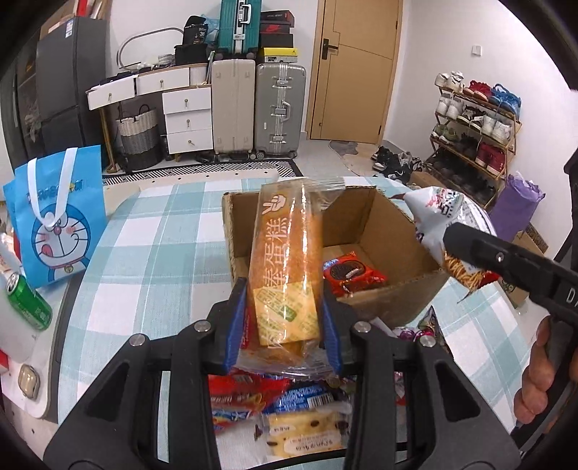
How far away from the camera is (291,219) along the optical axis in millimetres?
122

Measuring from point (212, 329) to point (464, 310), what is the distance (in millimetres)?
397

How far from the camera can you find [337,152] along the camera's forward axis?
2207 millimetres

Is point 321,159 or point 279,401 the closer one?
point 279,401

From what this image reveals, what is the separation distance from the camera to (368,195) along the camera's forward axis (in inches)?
11.90

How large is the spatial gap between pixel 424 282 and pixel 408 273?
7.8 cm

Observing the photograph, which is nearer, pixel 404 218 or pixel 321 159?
pixel 404 218

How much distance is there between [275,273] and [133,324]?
0.840ft

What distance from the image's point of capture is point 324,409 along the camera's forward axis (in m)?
0.151

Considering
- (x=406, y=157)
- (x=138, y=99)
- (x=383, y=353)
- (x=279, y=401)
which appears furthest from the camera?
(x=406, y=157)

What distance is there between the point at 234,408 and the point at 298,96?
179.4cm

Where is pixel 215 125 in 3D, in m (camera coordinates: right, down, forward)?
(-0.512, -0.784, 1.528)

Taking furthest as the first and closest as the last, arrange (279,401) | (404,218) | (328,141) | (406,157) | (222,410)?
1. (328,141)
2. (406,157)
3. (404,218)
4. (279,401)
5. (222,410)

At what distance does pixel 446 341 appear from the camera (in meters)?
0.225

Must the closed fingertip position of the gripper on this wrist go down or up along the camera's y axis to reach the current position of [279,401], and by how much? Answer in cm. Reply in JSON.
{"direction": "down", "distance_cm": 13.2}

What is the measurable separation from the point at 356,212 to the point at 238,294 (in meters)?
0.256

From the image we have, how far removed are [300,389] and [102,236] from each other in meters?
0.438

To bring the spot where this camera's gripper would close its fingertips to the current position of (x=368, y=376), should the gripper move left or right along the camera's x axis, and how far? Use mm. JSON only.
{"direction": "right", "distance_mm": 24}

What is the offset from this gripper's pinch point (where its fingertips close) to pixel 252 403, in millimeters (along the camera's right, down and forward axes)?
(-25, 112, 12)

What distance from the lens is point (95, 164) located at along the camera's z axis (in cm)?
32.7

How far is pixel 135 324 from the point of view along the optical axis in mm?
230

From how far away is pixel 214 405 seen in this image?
0.126 m

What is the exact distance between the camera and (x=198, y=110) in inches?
55.80

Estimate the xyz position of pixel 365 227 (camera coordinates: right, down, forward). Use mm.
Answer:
(128, 0, 332)

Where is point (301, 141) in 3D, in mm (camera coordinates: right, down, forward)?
(202, -946, 2332)

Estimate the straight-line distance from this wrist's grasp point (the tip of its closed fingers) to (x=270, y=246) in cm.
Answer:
3.2

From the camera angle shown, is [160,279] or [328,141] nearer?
[160,279]
